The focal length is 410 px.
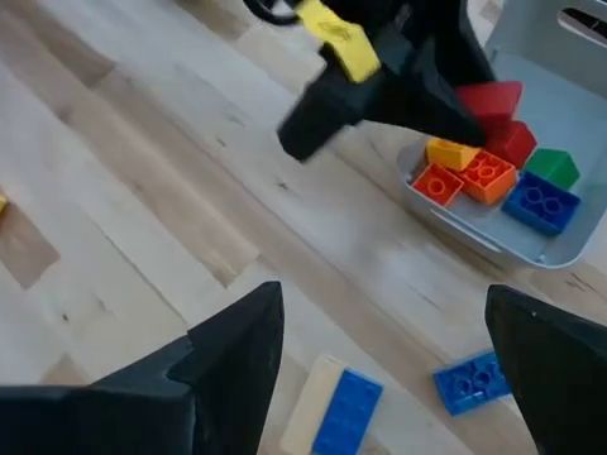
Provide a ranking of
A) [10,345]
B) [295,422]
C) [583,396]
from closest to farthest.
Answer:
[583,396] < [295,422] < [10,345]

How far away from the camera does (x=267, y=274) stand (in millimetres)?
367

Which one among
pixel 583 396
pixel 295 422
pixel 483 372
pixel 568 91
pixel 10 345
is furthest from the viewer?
pixel 10 345

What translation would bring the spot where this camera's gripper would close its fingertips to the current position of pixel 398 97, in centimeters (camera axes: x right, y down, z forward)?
(2.9, -9.0, 11.2)

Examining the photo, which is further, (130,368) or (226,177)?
(226,177)

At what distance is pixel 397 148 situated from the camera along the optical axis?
369 mm

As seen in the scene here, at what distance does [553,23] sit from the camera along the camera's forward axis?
1.013 feet

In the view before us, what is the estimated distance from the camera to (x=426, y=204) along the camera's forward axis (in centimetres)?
28.2

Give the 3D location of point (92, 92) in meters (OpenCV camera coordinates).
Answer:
(-0.220, -0.142, 0.459)

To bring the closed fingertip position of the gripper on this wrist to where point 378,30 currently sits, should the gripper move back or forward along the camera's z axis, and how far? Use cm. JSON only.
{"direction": "forward", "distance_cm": 8.5}

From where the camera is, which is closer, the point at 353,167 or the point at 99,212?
the point at 353,167

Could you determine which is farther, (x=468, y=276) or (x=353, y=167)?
(x=353, y=167)

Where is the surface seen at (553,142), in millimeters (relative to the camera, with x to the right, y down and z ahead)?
(218, -75, 335)

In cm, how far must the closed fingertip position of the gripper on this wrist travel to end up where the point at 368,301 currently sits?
24.0

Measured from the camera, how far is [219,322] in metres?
0.082

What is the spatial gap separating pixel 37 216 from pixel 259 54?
0.897ft

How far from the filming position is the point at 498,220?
1.073 feet

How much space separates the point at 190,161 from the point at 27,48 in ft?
0.832

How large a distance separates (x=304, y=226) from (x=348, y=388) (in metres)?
0.141

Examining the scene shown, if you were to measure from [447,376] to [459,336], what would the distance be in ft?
0.115

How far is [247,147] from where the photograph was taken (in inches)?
15.86

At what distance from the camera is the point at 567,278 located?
0.308 metres

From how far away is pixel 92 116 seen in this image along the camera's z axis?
450 mm

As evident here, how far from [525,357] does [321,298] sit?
273 mm

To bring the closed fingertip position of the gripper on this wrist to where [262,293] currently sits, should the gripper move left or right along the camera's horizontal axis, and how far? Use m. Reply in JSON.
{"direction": "left", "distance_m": 0.033}

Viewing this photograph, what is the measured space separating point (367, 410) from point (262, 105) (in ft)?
0.958

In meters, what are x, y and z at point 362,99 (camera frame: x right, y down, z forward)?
(0.025, -0.053, 0.169)
